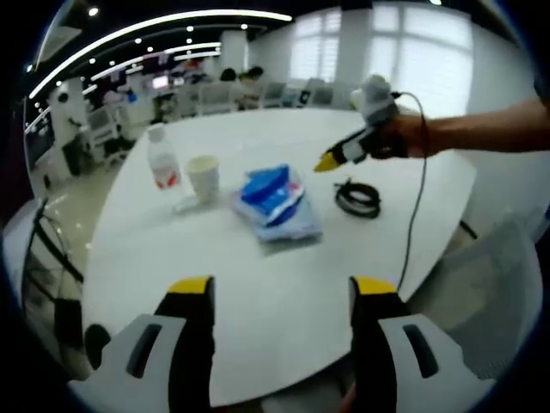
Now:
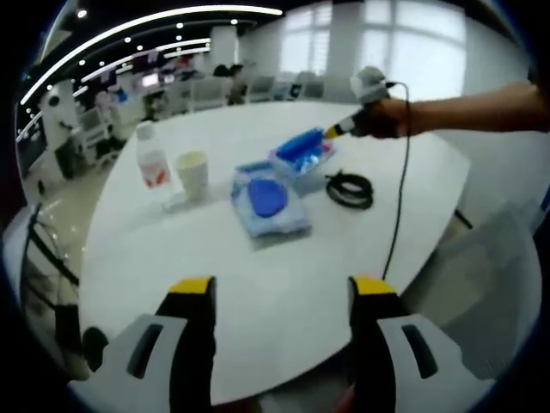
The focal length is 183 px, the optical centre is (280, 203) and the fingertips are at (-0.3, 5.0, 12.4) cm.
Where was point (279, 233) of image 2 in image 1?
[288, 239]
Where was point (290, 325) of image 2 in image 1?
[295, 330]
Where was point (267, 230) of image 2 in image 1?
[277, 235]
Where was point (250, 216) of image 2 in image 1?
[260, 221]
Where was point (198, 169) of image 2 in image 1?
[209, 174]
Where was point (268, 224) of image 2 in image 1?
[278, 229]
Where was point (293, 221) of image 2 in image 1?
[302, 228]
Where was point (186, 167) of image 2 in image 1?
[197, 171]
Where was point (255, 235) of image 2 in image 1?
[265, 240]
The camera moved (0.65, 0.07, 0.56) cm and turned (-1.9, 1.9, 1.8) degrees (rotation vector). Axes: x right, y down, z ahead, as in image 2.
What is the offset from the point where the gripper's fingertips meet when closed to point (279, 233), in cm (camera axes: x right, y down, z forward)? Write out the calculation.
Same point in image 1: (288, 239)
Lens distortion: small
Corrected for the turn = (288, 239) rotated by (1.9, -1.9, -1.8) degrees = (283, 233)
Disparity in x = 283 - 279 = 4 px, too small to triangulate
Depth: about 30.0 cm
Right of the camera = (x - centre x) * depth / focal length = (279 - 280) * 30.0 / 183 = -0.2 cm
Down from the camera = (y - centre y) * depth / focal length = (233 - 203) * 30.0 / 183 = 4.9 cm
From the fingertips = (right, down, depth) - fingertips = (-0.2, 4.9, 30.0) - (-0.3, 5.0, 12.4) = (0.1, -0.1, 17.6) cm
Would closing now pinch that exact spot? no
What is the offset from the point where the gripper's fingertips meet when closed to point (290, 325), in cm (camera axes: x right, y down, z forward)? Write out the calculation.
Same point in image 1: (295, 330)
Lens distortion: too large to triangulate
Depth: about 18.9 cm
Right of the camera: about 1.3 cm
Down from the camera: about 15.1 cm
From the fingertips = (right, down, depth) - fingertips = (1.3, 15.1, 18.9) - (-0.3, 5.0, 12.4) = (1.6, 10.1, 6.5) cm
Would closing now pinch that exact spot? no
